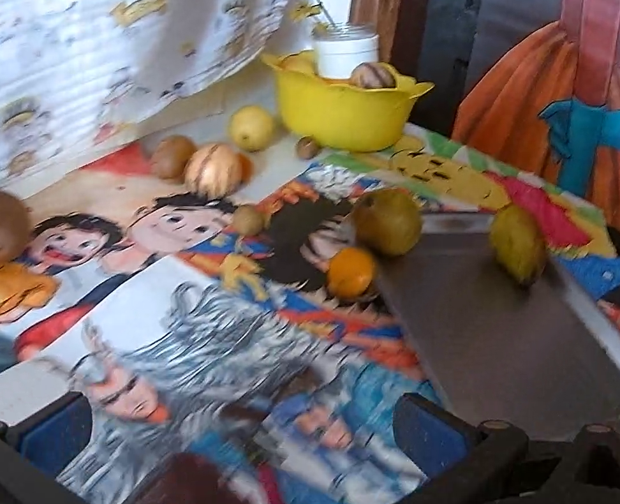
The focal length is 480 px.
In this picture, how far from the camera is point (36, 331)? It's about 0.246 m away.
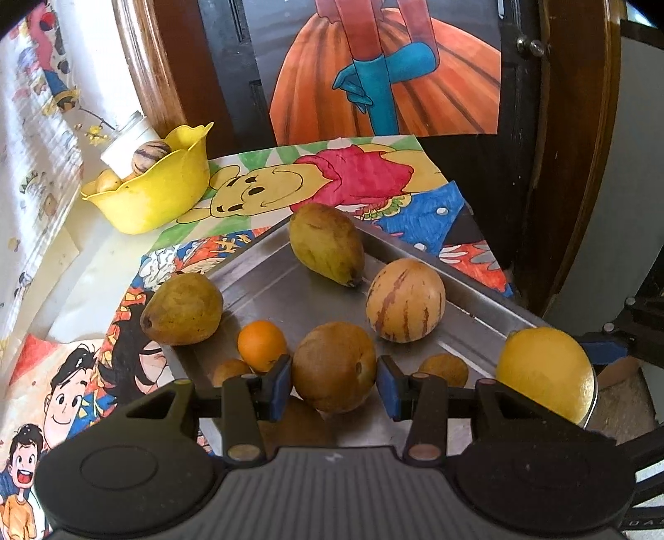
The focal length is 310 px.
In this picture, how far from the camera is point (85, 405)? It's about 0.192 m away.
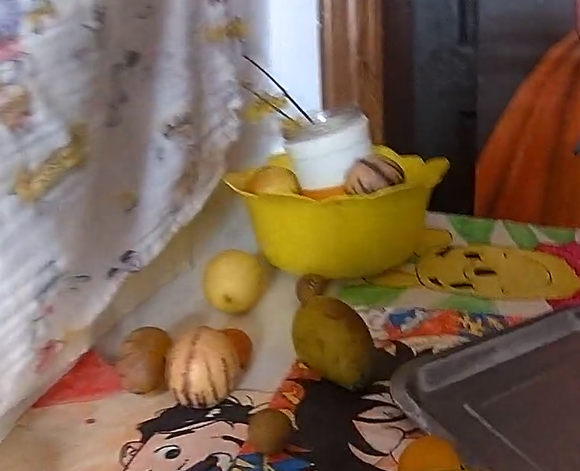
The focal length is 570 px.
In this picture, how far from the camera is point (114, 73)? It's about 0.413 m away.
